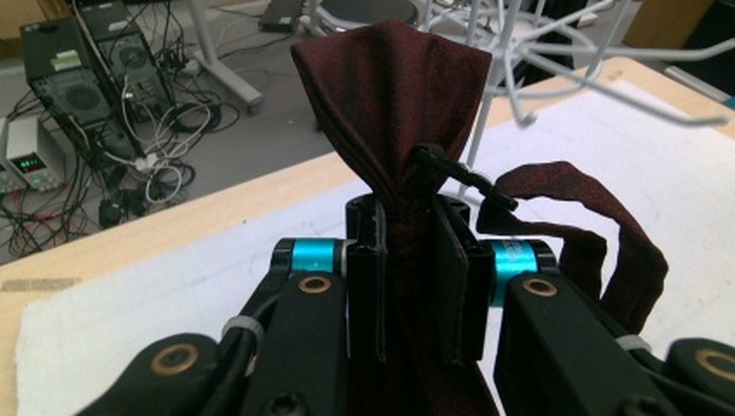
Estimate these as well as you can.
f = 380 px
Operator: Find the distance between point (607, 234) and the camera. In centimeters, please. No need to be exact. Spell it out.
Robot: thirty-eight centimetres
Operator: Which of point (333, 311) or point (219, 314) is the shorter distance from the camera?
Robot: point (333, 311)
Operator: Check which of point (373, 203) and point (640, 387) is farther from the camera.
Robot: point (373, 203)
